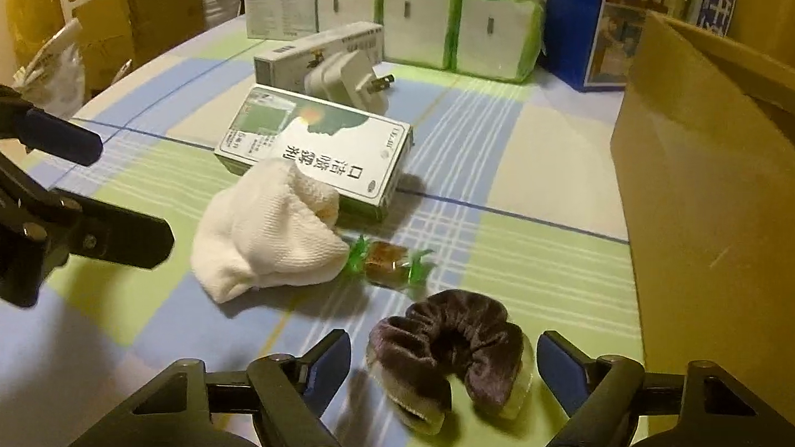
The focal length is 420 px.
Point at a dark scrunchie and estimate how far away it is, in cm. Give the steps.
Location: (464, 334)
Endpoints: (369, 341), (522, 358)
Size in pixels = √((522 - 369)² + (358 - 341)²) = 154 px
Physical size ≈ 5.1 cm
Distance = focal length · physical size / size in pixels = 420 · 5.1 / 154 = 13.9 cm
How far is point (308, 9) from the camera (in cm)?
44.8
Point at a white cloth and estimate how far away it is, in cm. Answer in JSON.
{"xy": [263, 231], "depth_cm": 17.1}
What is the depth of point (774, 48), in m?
0.467
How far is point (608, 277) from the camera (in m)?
0.232
